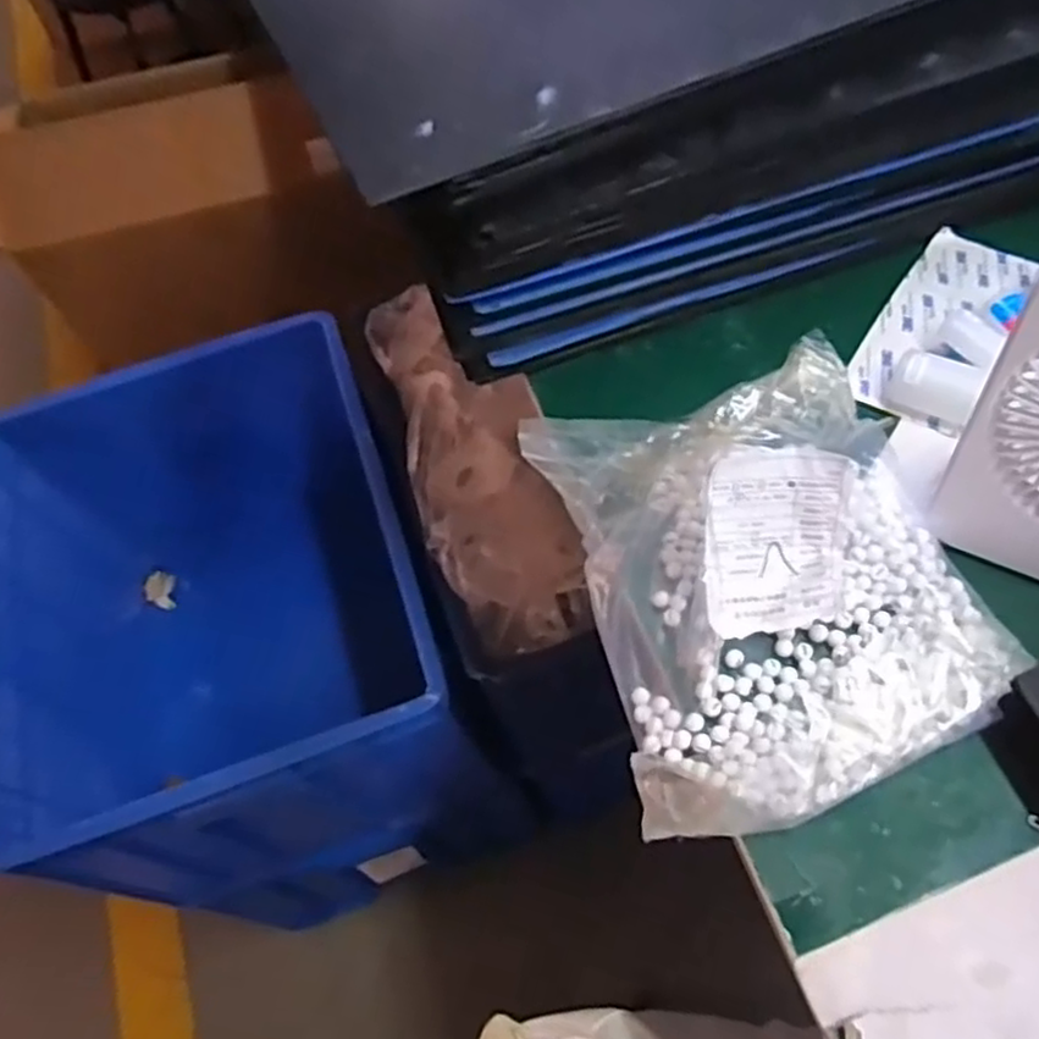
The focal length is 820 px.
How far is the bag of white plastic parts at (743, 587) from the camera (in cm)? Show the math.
Endpoints: (723, 392), (849, 798)
Physical size ≈ 21.8 cm
Apparent size = √((849 − 723)² + (798 − 392)²) = 425 px
Distance from the camera = focal length × physical size ÷ apparent size = 820 × 21.8 ÷ 425 = 42.1 cm
